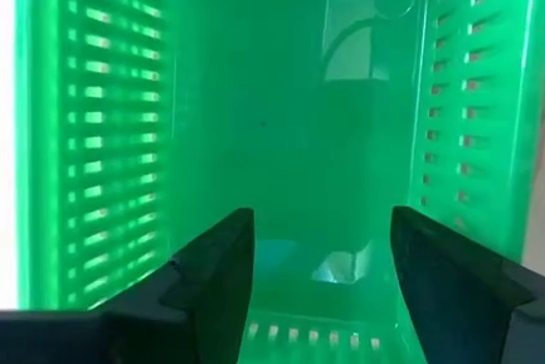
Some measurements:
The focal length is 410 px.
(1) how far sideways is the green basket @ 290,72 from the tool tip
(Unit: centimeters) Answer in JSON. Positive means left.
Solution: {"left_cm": 1.1}
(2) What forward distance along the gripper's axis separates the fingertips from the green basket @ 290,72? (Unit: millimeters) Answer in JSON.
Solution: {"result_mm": 60}
